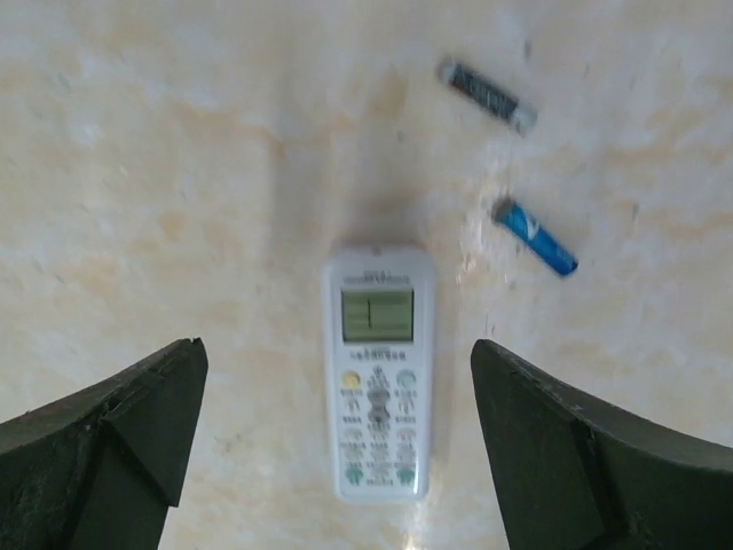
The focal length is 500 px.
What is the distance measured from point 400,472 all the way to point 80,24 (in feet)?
0.802

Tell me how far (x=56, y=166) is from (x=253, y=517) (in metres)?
0.212

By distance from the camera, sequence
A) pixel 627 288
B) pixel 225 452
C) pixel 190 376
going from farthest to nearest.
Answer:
pixel 225 452 > pixel 627 288 > pixel 190 376

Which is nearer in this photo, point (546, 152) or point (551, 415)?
point (551, 415)

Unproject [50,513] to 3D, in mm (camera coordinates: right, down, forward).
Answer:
(-46, 35, 70)

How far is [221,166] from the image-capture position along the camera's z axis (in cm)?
21.6

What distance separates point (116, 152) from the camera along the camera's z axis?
214 millimetres

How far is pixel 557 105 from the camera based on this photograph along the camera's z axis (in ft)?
0.681

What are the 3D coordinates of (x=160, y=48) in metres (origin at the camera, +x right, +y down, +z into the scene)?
(-0.085, -0.093, 0.201)

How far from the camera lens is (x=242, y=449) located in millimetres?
265

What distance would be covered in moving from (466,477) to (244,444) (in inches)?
4.79

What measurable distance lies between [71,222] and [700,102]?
279mm

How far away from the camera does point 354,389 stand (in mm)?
228

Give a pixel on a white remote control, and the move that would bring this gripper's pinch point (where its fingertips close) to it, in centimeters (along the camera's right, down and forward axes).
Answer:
(379, 372), offset (1.6, 2.3, 7.6)

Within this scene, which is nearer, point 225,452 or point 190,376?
point 190,376

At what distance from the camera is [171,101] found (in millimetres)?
207

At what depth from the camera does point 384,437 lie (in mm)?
236

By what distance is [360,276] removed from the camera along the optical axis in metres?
0.210
